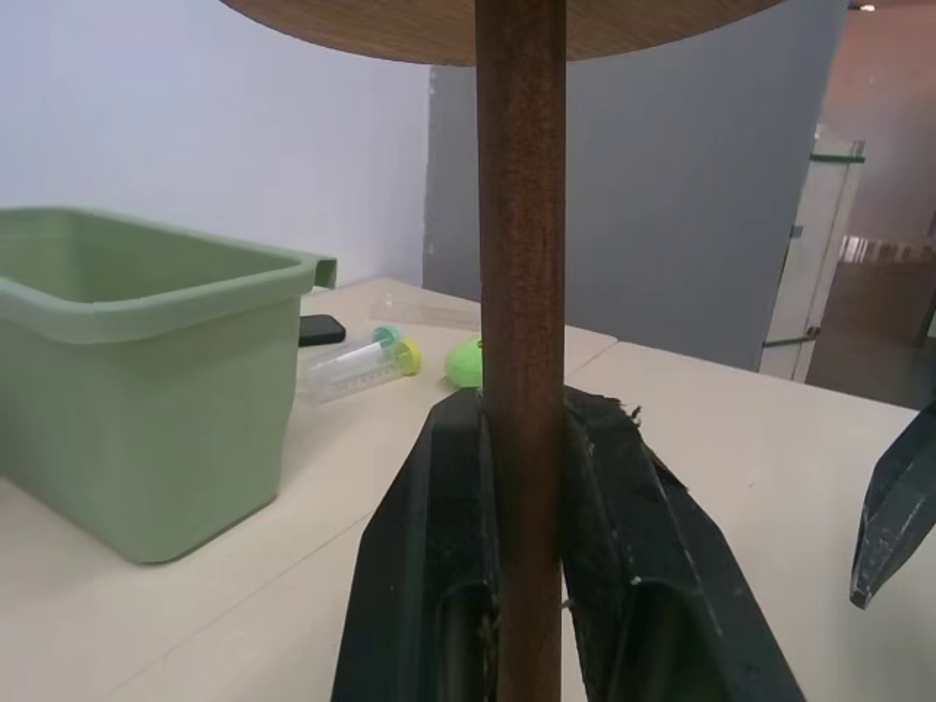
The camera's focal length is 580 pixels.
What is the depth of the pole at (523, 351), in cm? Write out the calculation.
Real size ≈ 1.1 cm
Edge pixels: (483, 351), (562, 351)
Size in the image = 562 - 483 = 79 px
Depth = focal length * real size / size in the image = 580 * 1.1 / 79 = 8.1 cm
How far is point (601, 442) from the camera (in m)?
0.074
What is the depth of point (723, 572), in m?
0.060
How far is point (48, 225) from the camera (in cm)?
44.3
